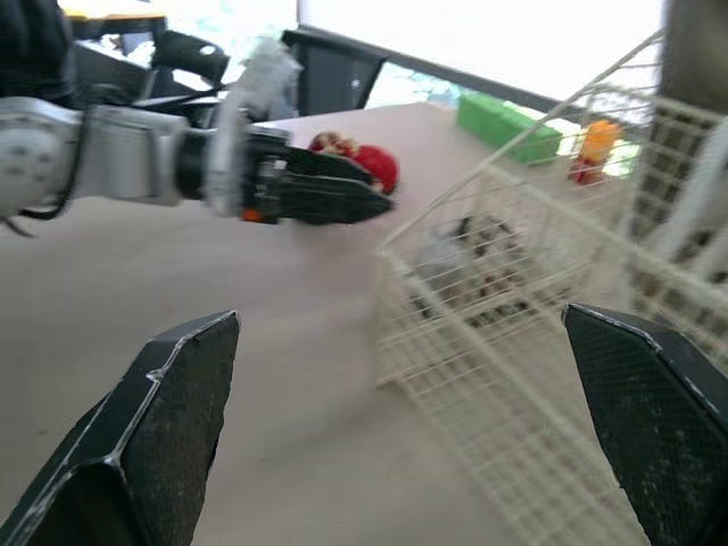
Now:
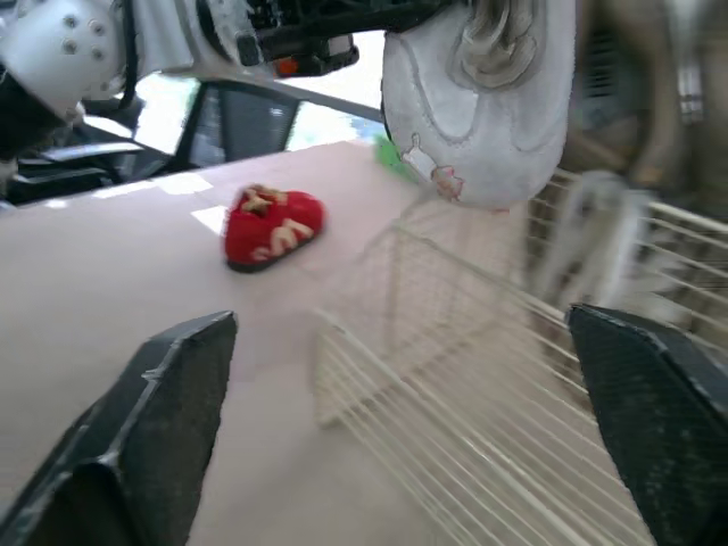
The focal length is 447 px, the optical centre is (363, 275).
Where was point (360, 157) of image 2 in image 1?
[440, 120]
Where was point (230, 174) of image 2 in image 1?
[303, 127]
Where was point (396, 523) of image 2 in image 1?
[448, 500]
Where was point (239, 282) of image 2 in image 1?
[305, 232]
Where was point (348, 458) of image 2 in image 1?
[402, 424]
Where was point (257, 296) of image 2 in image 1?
[322, 247]
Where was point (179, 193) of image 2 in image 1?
hidden
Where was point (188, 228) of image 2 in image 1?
hidden
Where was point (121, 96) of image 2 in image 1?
moved
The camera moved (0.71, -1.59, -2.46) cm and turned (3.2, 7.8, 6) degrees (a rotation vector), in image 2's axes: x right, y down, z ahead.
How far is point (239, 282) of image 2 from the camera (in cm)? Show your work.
In image 1: (305, 232)
Lens distortion: small
With the camera's turn undone = (305, 232) rotated by (-3.2, -7.8, -6) degrees = (239, 266)
Parallax in y = 266 - 282 = -16 px
Pixels from centre = 266 - 275 = -9 px
Depth = (focal length * move down - pixels from centre * move ahead) / parallax = (447 * (-1.59) - (-9) * (-2.46)) / (-16) = (-710.73 - 22.14) / (-16) = -732.87 / (-16) = 45.8 cm
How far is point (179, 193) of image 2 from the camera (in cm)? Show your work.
In image 1: hidden, so can't triangulate
Depth ~ 60.7 cm
